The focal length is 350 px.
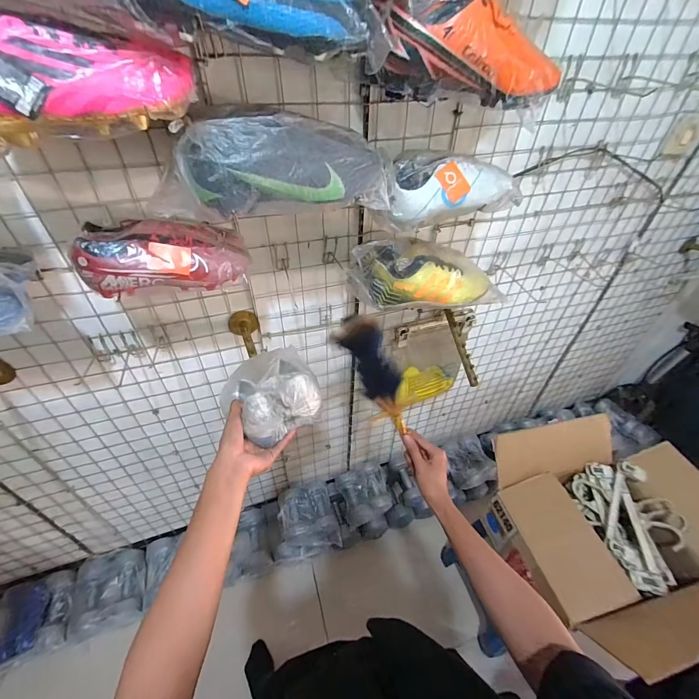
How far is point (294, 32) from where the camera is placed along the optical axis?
0.355 meters

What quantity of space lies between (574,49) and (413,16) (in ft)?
1.480

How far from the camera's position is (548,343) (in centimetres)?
132.6

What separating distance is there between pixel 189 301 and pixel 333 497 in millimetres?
1003

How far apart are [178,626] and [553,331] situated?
1.369 meters

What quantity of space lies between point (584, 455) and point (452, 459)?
657 millimetres

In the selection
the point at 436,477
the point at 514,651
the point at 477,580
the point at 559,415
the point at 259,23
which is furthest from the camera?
the point at 559,415

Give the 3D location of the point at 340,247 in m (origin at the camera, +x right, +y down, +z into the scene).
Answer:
(-0.021, -0.225, 0.762)

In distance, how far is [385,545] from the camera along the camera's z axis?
55.24 inches

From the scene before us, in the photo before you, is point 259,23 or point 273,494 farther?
point 273,494

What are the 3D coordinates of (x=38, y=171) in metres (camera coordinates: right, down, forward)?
(-0.466, -0.266, 0.517)

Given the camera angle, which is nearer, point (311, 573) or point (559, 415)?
point (311, 573)

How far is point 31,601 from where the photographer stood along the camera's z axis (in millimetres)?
1156

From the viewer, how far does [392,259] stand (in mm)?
630

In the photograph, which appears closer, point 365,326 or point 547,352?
point 365,326

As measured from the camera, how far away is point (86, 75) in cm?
34.9

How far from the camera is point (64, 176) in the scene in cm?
53.2

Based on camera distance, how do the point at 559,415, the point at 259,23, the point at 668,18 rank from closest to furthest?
the point at 259,23
the point at 668,18
the point at 559,415

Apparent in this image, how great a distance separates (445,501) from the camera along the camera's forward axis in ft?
1.823

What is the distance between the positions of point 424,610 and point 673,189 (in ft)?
5.326

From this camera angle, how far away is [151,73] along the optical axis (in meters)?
0.360

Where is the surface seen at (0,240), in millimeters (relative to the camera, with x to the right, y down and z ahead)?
(-565, -176, 560)

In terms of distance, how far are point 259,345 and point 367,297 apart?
1.127 feet
